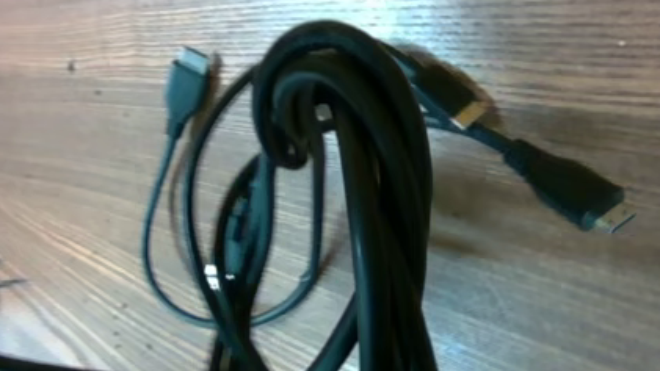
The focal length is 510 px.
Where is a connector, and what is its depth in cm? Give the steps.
Location: (188, 83)
Edge pixels: (172, 136), (197, 50)
Size in the image = √((197 - 172)² + (136 - 50)²) = 90 px
Actual size ≈ 5.1 cm
Distance = focal length · actual size / size in the image = 510 · 5.1 / 90 = 28.9 cm
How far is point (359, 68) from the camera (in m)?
0.10
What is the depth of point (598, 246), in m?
0.17
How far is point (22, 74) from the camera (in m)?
0.42
